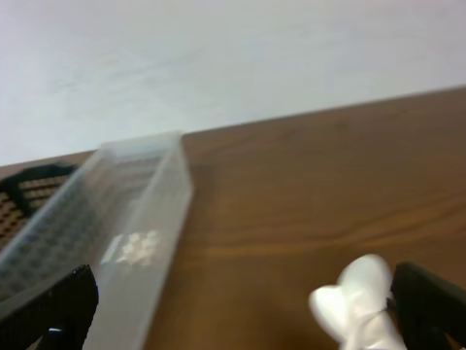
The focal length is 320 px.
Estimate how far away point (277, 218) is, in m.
0.365
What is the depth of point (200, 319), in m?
0.276
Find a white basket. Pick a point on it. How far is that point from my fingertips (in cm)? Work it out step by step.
Where the fingertips would meet: pixel (237, 289), depth: about 9.5 cm
White basket: pixel (106, 225), depth: about 40.9 cm
Ahead = object depth - fingertip depth = 40.9 - 9.5 = 31.4 cm
Right of the fingertips: about -17.1 cm
Down from the fingertips: about 3.2 cm
Total distance = sqrt(ahead^2 + right^2 + down^2) = sqrt(31.4^2 + (-17.1)^2 + 3.2^2) = 35.9 cm
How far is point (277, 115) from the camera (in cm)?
60.6
